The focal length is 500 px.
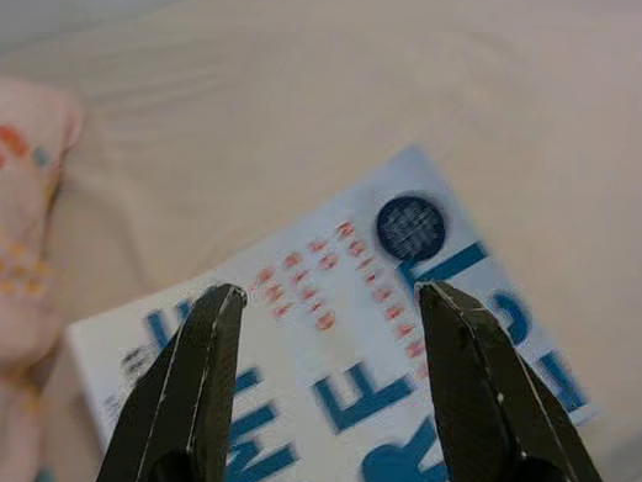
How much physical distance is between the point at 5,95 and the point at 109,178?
106mm

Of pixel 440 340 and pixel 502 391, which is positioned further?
pixel 440 340

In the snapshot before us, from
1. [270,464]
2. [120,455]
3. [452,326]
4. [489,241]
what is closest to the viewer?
[120,455]

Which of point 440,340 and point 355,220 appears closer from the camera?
point 440,340

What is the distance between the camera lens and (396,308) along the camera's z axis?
9.40 inches

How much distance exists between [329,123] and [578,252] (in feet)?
0.70

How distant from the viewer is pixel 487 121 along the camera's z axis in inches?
14.94

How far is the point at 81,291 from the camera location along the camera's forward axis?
0.34m

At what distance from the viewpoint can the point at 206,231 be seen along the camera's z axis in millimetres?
355

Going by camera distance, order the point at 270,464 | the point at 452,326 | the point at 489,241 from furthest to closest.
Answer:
the point at 489,241 > the point at 270,464 > the point at 452,326

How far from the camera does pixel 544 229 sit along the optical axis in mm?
292

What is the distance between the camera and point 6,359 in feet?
0.78

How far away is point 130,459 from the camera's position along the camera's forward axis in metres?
0.06

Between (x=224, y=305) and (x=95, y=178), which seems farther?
(x=95, y=178)

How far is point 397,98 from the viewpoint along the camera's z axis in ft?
1.39

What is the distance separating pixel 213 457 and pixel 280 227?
0.27m

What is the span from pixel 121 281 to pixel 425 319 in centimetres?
27.8

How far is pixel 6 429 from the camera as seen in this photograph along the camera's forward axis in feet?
0.70

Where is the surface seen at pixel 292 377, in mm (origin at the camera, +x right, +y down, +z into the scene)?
(-14, 63, 232)

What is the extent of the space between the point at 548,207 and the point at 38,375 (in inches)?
12.15

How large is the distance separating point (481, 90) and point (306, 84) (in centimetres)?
15.6

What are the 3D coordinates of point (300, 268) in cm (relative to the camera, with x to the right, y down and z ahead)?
(-1.1, 1.3, 25.0)

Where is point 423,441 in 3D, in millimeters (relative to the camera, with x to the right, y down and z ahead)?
(43, 86, 217)
